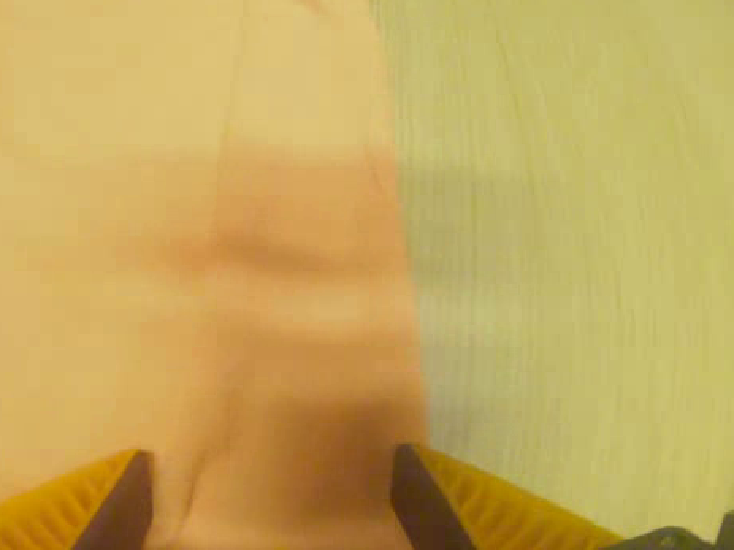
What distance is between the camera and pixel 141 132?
162 mm

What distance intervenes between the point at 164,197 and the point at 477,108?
0.126 metres

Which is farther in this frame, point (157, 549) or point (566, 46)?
point (566, 46)

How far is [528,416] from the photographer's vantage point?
0.494 feet

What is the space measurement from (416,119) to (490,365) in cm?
10.3

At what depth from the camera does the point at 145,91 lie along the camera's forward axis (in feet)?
0.551

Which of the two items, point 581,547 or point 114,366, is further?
point 114,366

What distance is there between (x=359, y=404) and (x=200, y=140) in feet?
0.370

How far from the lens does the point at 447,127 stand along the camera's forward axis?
0.185 meters

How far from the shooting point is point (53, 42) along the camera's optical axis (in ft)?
0.558

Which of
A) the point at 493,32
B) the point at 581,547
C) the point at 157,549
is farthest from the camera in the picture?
the point at 493,32

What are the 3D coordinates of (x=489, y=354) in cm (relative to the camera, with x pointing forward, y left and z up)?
(15.6, -3.9, -2.8)

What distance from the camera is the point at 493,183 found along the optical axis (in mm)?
179

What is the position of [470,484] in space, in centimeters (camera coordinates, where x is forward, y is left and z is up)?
(12.2, -2.9, -6.2)

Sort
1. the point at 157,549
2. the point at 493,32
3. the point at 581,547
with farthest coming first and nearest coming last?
the point at 493,32, the point at 157,549, the point at 581,547

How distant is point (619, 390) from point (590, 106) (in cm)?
13.7

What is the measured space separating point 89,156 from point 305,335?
0.104 metres

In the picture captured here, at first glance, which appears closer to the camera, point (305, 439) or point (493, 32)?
point (305, 439)

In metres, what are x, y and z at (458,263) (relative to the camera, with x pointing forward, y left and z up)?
(0.165, -0.030, 0.004)

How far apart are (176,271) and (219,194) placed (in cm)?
3.3

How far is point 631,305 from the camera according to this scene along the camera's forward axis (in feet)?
0.559

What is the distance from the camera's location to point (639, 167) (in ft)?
0.642

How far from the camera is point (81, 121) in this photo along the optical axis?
15.9cm
